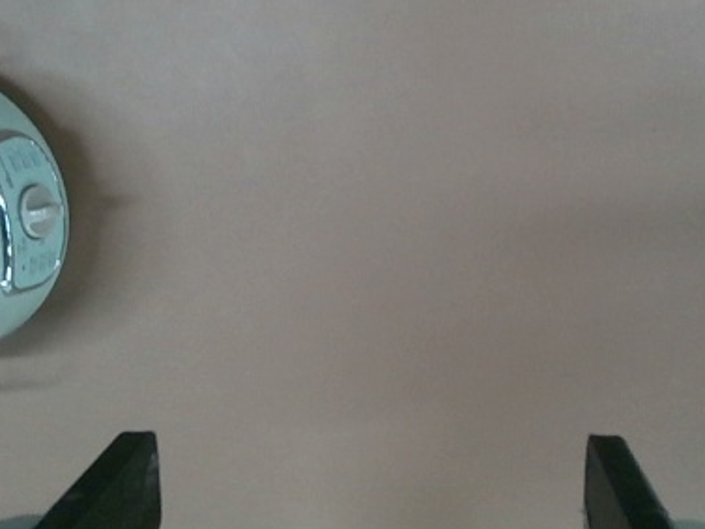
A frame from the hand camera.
1. How far back from the lens is point (129, 492), in metres?
0.145 meters
2. So how far is point (404, 350) from point (640, 335), in metres?
0.209 meters
3. Please compute the straight-line distance between point (32, 328) and point (171, 468). In metres, please.
0.179 meters
